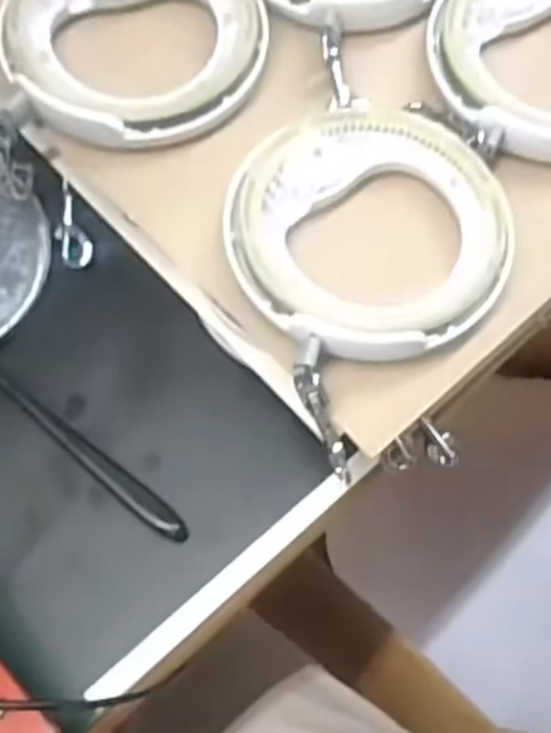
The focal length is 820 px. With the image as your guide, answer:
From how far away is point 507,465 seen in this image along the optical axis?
0.928 m

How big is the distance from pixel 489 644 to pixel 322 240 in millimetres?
634

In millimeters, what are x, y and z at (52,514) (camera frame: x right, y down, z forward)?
(-106, 73, 409)

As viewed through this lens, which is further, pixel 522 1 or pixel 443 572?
pixel 443 572

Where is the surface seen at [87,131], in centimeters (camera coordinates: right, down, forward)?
(-9.0, -11.3, 42.3)

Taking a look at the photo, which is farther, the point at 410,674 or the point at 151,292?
the point at 410,674

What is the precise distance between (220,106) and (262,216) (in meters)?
0.074

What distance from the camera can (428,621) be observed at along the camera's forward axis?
0.922m

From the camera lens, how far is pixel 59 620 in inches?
15.16

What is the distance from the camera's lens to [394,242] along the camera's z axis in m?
0.423

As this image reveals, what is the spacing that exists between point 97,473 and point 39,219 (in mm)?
150

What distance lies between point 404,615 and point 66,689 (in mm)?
628

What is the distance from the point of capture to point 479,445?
939mm

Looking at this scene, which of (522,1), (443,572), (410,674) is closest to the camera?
(522,1)

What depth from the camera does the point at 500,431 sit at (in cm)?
93.4

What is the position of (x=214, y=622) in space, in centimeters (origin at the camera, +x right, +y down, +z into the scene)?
(-2.8, 12.2, 38.7)

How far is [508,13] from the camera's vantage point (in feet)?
1.467

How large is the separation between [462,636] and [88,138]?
70.5cm

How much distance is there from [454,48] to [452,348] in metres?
0.164

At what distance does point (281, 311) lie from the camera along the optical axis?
369 mm

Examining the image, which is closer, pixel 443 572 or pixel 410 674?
pixel 410 674

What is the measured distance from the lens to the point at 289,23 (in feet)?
1.490

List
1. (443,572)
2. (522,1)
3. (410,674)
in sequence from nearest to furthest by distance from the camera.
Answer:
(522,1) < (410,674) < (443,572)
